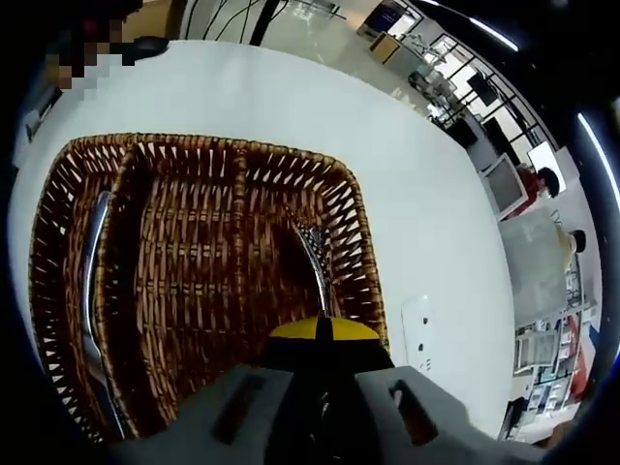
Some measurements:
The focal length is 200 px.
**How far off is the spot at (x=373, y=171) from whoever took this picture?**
26.0 centimeters

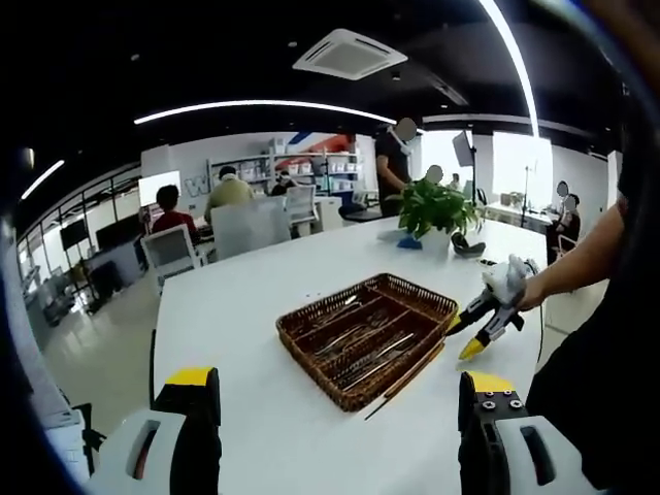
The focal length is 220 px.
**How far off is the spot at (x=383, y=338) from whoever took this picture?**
42.6 centimeters

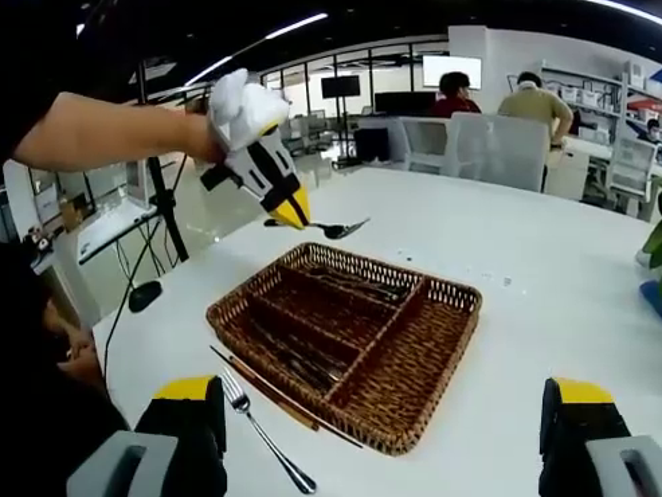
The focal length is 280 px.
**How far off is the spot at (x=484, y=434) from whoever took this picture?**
23.3 centimeters

